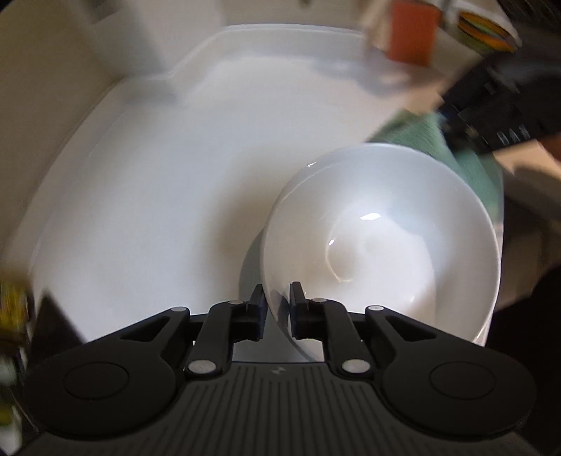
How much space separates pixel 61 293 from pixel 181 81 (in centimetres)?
35.7

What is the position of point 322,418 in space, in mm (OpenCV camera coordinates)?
(8, 38, 43)

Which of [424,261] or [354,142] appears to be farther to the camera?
[354,142]

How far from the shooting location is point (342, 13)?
0.254 meters

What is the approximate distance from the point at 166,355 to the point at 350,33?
0.393 m

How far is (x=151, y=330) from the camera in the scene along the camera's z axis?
3.08 inches

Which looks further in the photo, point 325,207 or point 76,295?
point 76,295

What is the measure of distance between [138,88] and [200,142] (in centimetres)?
19.5

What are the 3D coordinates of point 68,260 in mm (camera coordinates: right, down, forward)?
(-298, 38, 275)

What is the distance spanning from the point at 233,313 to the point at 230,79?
1.216 ft

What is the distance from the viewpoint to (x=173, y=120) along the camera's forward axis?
1.089 feet

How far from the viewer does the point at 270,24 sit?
31.1cm

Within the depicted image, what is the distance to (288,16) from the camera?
290mm

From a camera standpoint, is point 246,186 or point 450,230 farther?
point 246,186

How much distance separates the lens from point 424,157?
15.4 cm

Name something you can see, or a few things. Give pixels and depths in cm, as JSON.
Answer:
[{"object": "pale counter", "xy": [158, 182], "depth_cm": 28.9}, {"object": "white bowl", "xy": [382, 246], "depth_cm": 19.6}]

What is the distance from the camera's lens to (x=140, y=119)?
1.156 ft

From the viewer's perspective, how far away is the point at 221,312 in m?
0.093
